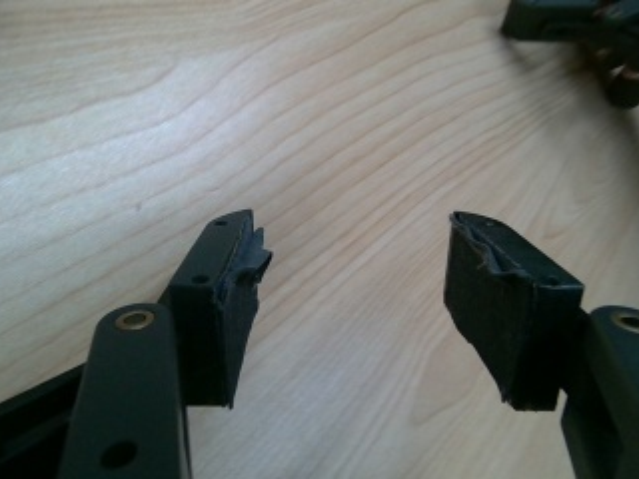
Q: What distance is the spot at pixel (58, 200) from the camera at? In cm, please. Number only.
A: 10
Q: What distance is the spot at pixel (192, 50) from the camera at? In cm, please. Number only.
A: 12
Q: What distance is the spot at pixel (8, 376) from the camera at? In cm, please. Number only.
A: 8
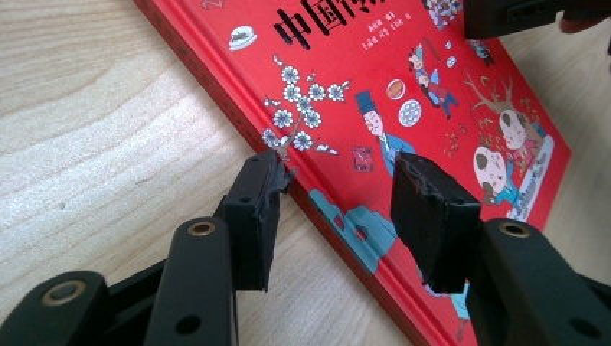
Q: What distance is the spot at pixel (9, 191) from the camera at? In cm, please. Number only.
A: 8
Q: What distance is the spot at pixel (271, 278) from the camera at? In cm, please. Number only.
A: 10
Q: What distance is the spot at pixel (333, 56) from the camera at? In cm, please. Number only.
A: 12
